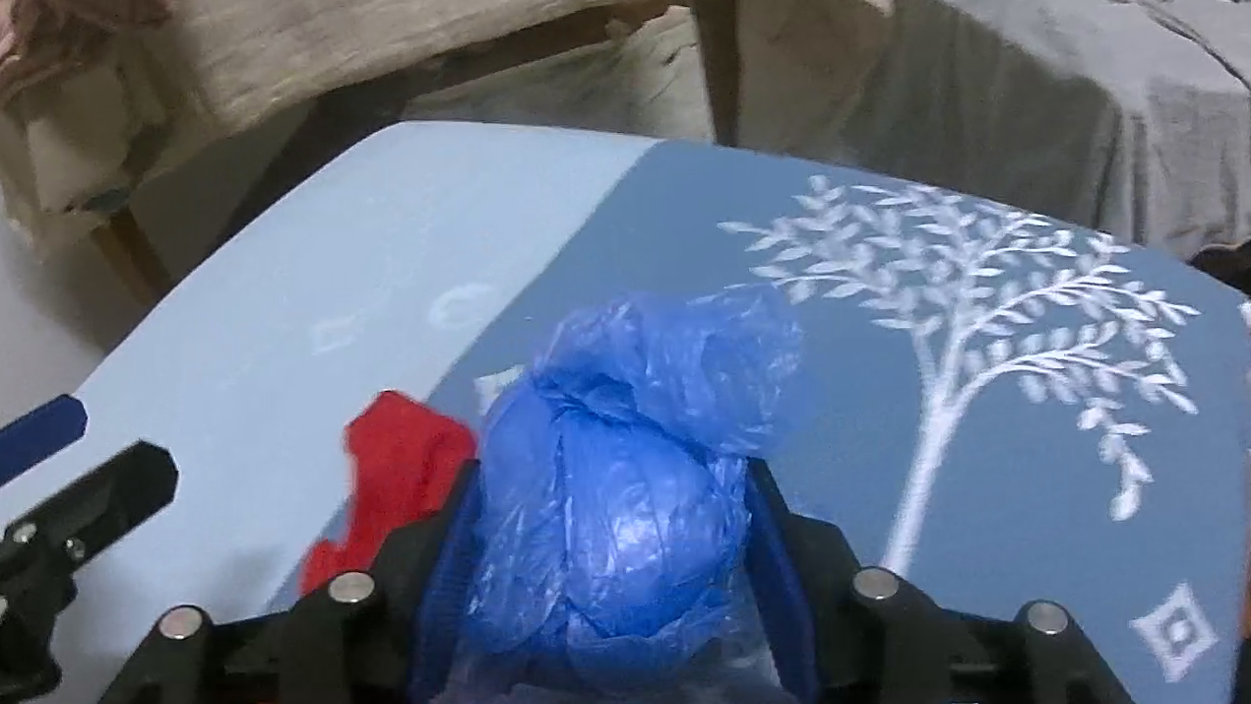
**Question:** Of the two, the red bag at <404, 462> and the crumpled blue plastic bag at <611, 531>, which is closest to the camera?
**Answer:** That's the crumpled blue plastic bag.

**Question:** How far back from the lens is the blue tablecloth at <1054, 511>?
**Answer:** Its depth is about 13.5 cm.

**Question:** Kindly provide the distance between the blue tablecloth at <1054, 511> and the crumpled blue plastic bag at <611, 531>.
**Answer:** 13.7 cm or so.

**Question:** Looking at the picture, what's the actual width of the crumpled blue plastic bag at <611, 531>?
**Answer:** I'd estimate 4.8 cm.

